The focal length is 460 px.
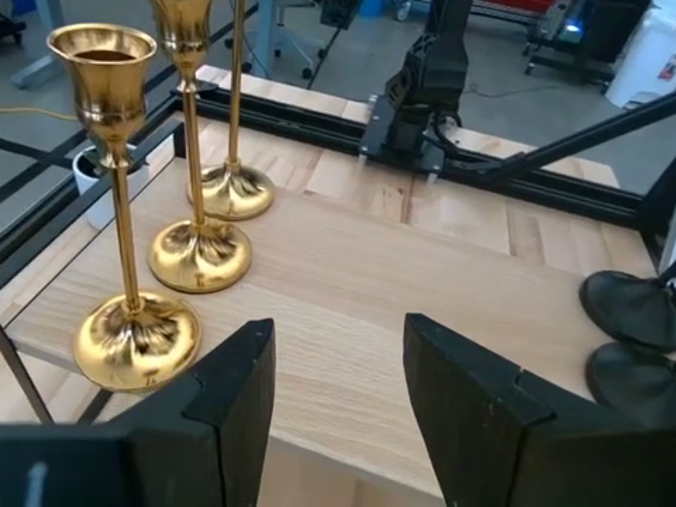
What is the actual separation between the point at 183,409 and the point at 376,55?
3.542m

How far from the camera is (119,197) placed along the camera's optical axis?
17.6cm

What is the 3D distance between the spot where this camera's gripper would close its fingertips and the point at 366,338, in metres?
0.167

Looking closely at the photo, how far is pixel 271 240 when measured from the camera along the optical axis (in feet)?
1.047

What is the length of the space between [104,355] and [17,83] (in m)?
2.690

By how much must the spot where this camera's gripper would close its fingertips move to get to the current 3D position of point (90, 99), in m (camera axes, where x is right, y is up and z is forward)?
(-0.077, 0.068, 0.025)

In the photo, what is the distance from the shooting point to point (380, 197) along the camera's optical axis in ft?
2.082

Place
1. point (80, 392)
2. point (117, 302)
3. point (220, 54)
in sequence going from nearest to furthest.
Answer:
1. point (117, 302)
2. point (80, 392)
3. point (220, 54)

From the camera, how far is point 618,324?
30.8 centimetres

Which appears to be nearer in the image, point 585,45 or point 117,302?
point 117,302

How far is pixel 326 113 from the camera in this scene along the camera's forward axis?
0.773 metres

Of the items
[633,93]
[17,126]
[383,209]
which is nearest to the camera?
[383,209]

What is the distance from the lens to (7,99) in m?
2.136

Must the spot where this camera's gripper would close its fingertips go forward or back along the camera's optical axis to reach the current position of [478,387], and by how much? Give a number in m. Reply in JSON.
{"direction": "back", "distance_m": 0.037}

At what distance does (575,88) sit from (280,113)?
3.350 m

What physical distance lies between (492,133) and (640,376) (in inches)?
102.92

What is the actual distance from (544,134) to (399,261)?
2785 millimetres

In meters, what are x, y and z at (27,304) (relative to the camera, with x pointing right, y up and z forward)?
(-0.175, -0.029, 0.241)

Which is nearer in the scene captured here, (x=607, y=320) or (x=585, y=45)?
(x=607, y=320)

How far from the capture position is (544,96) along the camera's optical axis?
3.196m

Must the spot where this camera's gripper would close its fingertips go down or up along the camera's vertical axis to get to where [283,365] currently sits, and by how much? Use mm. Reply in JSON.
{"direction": "down", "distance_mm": 42}

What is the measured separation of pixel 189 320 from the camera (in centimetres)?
25.0

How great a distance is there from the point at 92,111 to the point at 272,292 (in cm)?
16.6

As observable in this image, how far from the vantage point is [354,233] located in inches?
13.41

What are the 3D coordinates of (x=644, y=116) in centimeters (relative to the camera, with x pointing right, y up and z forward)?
(37.5, 16.9, 59.0)

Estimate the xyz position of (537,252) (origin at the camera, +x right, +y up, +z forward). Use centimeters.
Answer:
(25.3, 0.1, 60.4)

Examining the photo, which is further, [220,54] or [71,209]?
[220,54]
